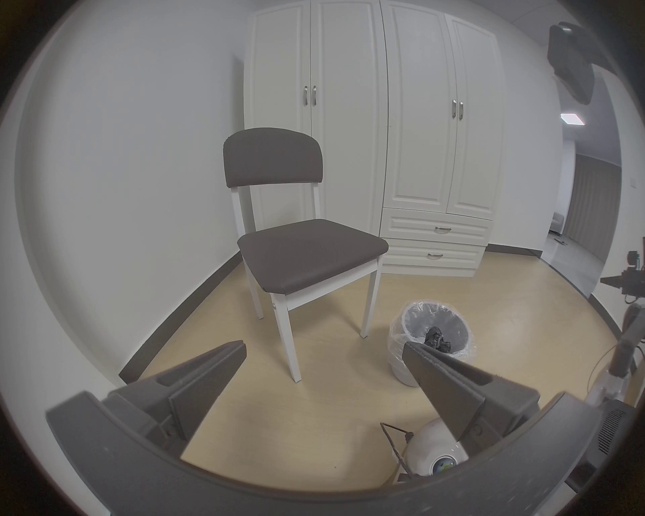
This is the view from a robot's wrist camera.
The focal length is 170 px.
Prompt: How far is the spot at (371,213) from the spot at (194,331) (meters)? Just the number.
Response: 1.128

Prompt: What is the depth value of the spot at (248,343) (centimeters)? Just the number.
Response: 67.0

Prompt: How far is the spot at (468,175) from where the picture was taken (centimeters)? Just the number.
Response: 75.9

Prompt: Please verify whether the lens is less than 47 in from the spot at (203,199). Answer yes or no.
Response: Yes

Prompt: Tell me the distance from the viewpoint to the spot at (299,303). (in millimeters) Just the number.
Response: 386

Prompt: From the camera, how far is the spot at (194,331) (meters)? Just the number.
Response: 0.692

